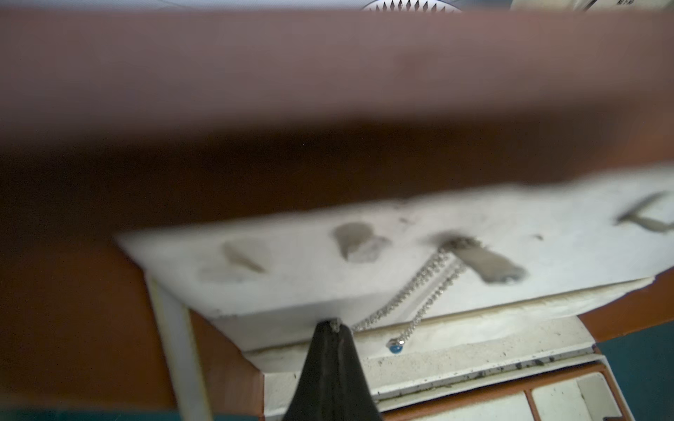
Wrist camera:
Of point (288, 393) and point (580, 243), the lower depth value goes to point (580, 243).
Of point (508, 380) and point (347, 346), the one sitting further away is point (508, 380).
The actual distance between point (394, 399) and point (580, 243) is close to 121mm.
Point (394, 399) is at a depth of 137mm.
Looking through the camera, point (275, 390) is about 135mm away.
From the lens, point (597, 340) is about 156mm away.
